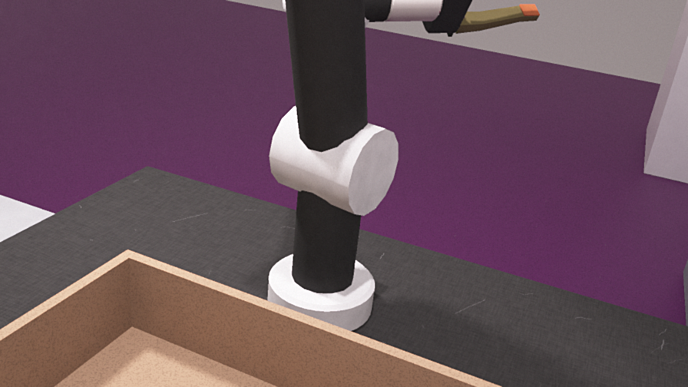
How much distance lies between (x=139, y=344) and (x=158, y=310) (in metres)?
0.03

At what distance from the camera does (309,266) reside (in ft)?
2.01

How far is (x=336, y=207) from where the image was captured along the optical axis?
1.915 feet

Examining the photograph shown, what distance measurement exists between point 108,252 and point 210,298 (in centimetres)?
21.7

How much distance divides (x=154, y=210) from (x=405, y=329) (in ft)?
1.13

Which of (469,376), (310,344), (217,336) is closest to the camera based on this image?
(469,376)

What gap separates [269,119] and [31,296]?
2328 millimetres

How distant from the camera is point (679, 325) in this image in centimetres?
69.7

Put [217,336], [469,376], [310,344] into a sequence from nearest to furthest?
[469,376] → [310,344] → [217,336]

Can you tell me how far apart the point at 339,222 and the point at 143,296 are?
0.18 meters

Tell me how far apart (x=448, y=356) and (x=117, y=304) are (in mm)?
295

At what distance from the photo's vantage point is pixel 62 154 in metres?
2.39

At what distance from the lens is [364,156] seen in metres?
0.55

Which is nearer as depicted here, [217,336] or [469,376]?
[469,376]

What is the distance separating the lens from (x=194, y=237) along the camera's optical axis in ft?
2.48

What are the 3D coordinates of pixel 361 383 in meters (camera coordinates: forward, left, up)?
(0.513, -0.013, -0.144)

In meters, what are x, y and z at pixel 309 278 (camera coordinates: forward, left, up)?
(0.618, 0.031, -0.078)

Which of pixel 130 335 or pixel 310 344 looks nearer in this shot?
pixel 310 344

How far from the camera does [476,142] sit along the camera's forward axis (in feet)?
9.59

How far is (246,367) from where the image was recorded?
55.9 centimetres

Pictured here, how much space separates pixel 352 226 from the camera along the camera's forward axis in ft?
1.98

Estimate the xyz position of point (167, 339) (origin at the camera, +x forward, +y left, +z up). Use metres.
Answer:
(0.589, 0.154, -0.127)
